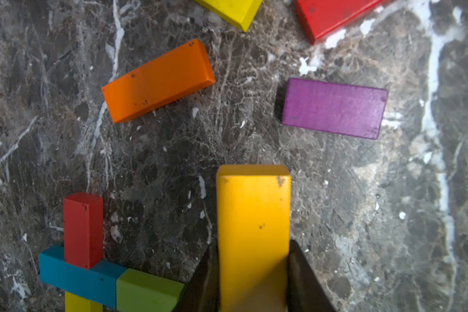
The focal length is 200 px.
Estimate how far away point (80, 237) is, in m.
0.177
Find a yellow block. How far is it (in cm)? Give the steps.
Position in the image: (252, 186)
Edge pixels: (218, 241), (289, 241)
Size in the image = 289 - 218 = 71 px
Actual size ≈ 2.9 cm
Distance from the camera = focal length × actual size / size in the image = 200 × 2.9 / 71 = 8.2 cm
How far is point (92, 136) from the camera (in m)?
0.180
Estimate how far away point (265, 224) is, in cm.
7.8
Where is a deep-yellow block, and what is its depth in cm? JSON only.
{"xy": [82, 304], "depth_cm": 18.7}
